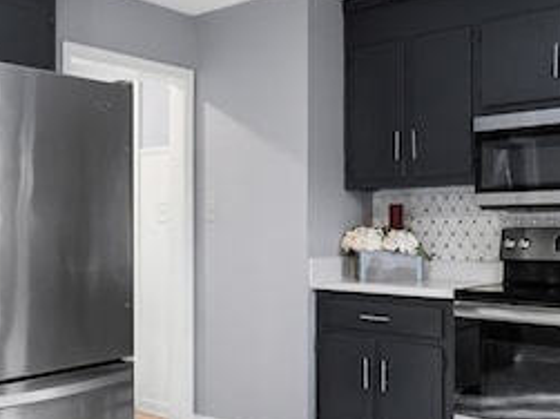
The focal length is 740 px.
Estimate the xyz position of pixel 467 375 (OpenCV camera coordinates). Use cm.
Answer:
(82, 75, 345)

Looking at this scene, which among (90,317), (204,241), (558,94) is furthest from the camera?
(204,241)

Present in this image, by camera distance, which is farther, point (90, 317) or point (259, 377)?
point (259, 377)

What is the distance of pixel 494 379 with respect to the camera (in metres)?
3.38

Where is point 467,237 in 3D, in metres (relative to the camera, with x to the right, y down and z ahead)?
(0.97, 0.15, 4.07)

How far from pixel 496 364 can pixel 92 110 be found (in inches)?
81.0

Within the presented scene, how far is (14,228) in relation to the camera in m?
2.44

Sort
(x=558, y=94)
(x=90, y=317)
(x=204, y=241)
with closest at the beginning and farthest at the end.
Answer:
(x=90, y=317) < (x=558, y=94) < (x=204, y=241)

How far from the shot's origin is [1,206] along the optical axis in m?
2.40

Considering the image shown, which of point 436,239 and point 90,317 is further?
point 436,239

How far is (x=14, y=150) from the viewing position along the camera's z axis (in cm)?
245

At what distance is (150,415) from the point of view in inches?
181

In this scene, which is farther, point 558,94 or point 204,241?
point 204,241

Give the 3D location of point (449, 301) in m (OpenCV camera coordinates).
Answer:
(0.76, 0.43, 3.51)

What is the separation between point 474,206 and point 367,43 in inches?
41.0

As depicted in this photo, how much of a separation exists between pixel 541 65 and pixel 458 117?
434 millimetres

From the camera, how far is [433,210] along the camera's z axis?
4208mm

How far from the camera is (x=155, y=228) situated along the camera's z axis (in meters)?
4.61

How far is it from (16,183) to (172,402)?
7.84ft

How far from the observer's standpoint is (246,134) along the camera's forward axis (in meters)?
4.14

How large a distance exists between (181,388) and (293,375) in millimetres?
824

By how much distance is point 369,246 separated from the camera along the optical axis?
3.95 m

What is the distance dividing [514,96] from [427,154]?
1.61 ft
